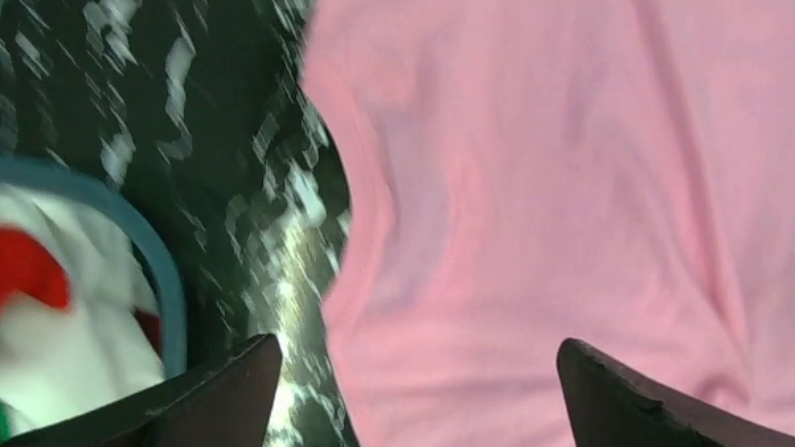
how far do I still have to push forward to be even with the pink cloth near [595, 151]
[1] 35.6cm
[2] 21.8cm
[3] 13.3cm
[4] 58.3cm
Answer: 2
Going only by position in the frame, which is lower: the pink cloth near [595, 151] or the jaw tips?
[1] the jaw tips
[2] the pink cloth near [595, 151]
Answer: 1
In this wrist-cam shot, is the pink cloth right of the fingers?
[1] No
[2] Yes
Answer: 2
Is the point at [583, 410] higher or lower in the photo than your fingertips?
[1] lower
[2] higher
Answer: 1
